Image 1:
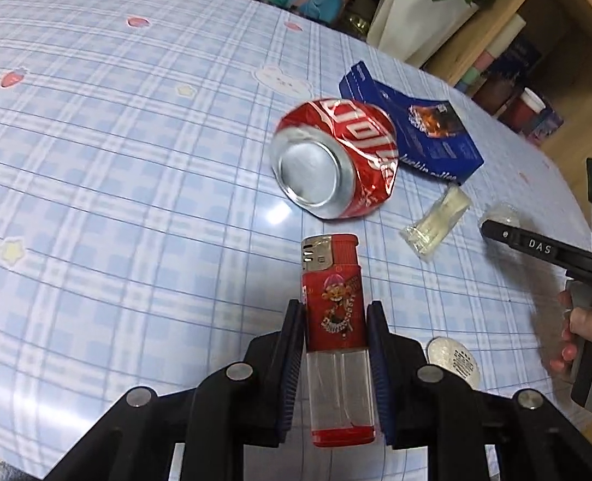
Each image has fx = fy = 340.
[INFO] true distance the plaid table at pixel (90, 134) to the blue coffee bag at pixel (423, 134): 33.3 centimeters
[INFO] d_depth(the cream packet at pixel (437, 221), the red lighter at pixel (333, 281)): 14.9 centimeters
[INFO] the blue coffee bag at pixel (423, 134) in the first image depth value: 34.9 centimeters
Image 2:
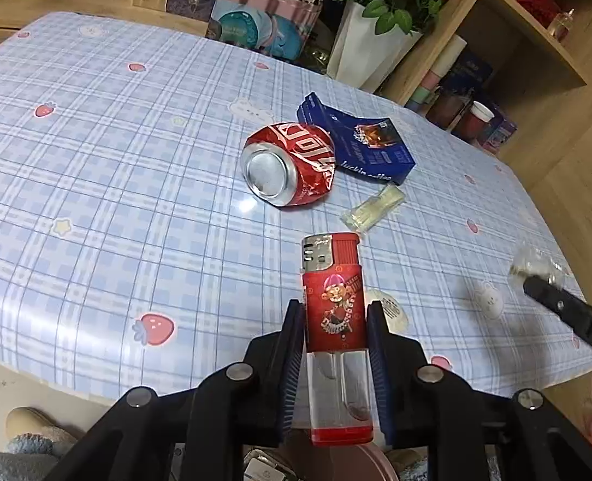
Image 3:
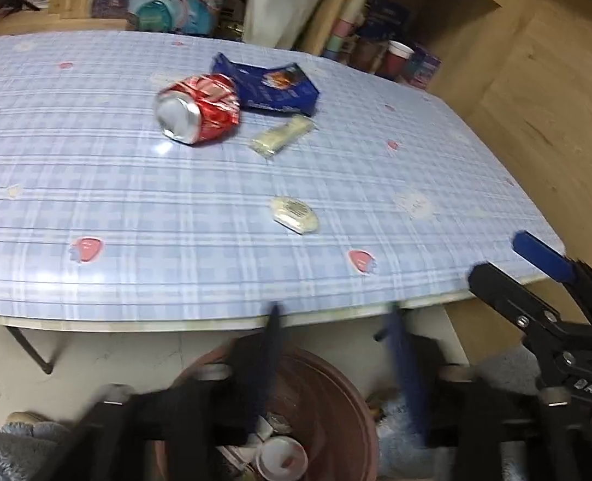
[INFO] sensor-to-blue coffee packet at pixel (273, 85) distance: 48.9 centimeters
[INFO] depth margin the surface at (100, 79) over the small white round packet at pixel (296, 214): 6.9 centimeters
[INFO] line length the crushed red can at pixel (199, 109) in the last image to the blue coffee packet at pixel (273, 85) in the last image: 20.0 centimeters
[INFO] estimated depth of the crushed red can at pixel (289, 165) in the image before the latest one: 30.3 centimeters
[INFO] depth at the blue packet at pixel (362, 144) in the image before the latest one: 45.9 centimeters
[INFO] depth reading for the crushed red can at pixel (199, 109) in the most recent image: 33.1 centimeters
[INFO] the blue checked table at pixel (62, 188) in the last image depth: 26.7 centimeters
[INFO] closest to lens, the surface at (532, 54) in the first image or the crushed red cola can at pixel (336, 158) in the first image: the crushed red cola can at pixel (336, 158) in the first image
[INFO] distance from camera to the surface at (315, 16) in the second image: 53.6 centimeters
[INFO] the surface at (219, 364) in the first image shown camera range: 16.5 centimeters
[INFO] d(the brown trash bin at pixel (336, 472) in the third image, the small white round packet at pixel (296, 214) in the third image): 38.6 centimeters
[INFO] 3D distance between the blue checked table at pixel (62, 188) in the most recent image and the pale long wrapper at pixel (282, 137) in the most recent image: 26.1 centimeters
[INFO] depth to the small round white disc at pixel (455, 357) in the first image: 20.4 centimeters
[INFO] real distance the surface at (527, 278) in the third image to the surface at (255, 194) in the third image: 43.5 centimeters
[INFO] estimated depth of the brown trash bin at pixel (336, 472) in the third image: 41.3 centimeters
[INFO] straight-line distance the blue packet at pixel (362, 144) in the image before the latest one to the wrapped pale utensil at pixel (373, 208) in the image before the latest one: 13.2 centimeters
